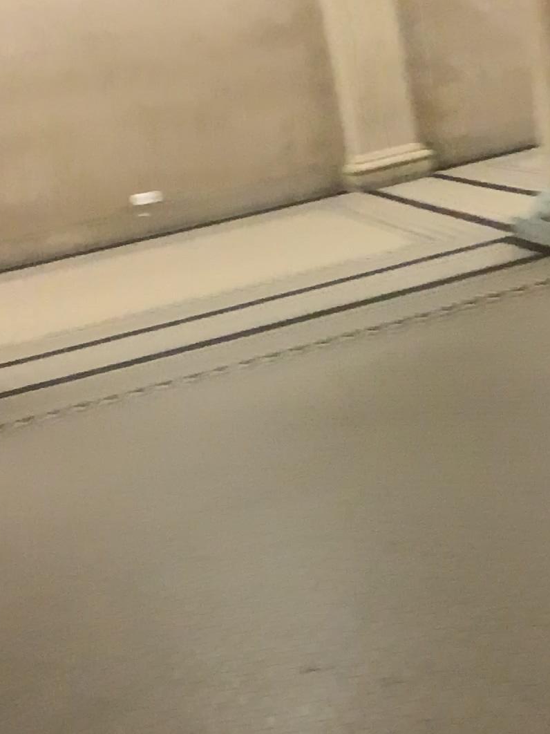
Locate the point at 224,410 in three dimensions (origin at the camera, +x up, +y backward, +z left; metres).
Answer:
(-0.17, -4.43, 0.20)

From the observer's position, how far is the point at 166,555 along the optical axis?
324 centimetres

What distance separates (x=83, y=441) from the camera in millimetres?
4427

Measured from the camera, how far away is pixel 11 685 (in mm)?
2714

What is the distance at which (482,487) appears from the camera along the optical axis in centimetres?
321

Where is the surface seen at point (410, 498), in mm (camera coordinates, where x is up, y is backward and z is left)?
(-391, -3255, -403)

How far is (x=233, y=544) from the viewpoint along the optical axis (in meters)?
3.21

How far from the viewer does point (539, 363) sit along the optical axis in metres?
4.17

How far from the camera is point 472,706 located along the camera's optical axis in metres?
2.23

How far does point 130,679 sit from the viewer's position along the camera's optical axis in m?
2.62

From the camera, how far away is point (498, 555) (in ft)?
9.21
